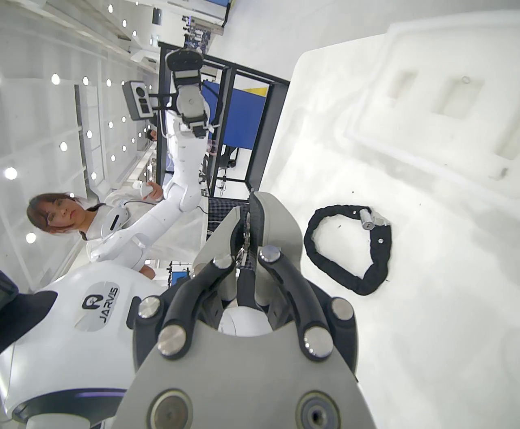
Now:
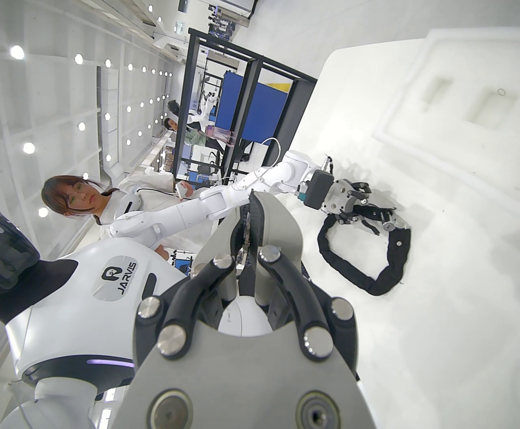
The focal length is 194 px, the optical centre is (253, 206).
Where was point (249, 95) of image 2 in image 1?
[226, 103]
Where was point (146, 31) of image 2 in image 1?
[122, 46]
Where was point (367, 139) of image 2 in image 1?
[341, 138]
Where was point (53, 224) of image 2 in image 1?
[42, 249]
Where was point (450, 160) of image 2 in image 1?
[420, 154]
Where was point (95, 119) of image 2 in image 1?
[77, 138]
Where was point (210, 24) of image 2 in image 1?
[185, 35]
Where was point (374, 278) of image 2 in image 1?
[361, 277]
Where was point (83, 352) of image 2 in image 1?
[71, 386]
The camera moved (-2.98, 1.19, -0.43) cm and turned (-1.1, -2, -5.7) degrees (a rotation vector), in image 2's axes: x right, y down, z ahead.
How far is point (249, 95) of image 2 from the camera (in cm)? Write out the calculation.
Same point in image 1: (226, 103)
Lens distortion: small
Corrected for the turn = (226, 103) rotated by (1.1, 2, 5.7) degrees = (243, 97)
Parallax in x = 243 - 249 = -6 px, too small to triangulate
Depth by eye ≈ 99.4 cm
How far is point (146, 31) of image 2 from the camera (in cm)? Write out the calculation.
Same point in image 1: (122, 46)
Lens distortion: too large to triangulate
Depth by eye ≈ 510.3 cm
